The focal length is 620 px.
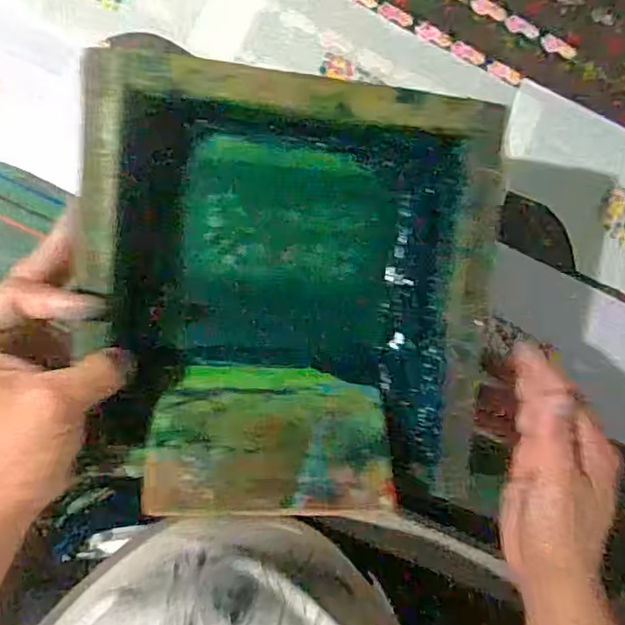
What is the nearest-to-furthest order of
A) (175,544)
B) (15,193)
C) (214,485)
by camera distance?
(214,485) < (175,544) < (15,193)

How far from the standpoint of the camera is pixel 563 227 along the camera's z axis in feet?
1.890

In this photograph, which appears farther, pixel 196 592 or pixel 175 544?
pixel 175 544

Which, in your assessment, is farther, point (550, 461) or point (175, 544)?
point (175, 544)

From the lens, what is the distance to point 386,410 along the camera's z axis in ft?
1.362

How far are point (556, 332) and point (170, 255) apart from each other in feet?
1.250

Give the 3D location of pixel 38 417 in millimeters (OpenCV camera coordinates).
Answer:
(-148, 57, 333)

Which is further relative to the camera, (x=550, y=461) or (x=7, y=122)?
(x=7, y=122)

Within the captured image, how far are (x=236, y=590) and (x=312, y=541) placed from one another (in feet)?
0.319

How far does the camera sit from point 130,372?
37.0 cm

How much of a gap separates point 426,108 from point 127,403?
0.255 m

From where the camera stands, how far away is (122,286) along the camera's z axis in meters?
0.370

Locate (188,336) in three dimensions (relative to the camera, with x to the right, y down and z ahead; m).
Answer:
(-0.080, 0.015, 0.396)

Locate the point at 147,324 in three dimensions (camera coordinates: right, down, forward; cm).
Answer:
(-10.2, 0.7, 38.1)

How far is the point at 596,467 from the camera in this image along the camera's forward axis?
0.396m

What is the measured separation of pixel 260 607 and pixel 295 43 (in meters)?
0.458

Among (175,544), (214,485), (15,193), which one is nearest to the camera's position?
(214,485)

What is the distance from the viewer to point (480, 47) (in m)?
0.590

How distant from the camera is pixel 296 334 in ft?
1.374

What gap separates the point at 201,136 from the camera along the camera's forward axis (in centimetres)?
38.8

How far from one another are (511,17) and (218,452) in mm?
493

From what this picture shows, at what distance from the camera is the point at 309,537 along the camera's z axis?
471mm

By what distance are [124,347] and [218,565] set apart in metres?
0.159
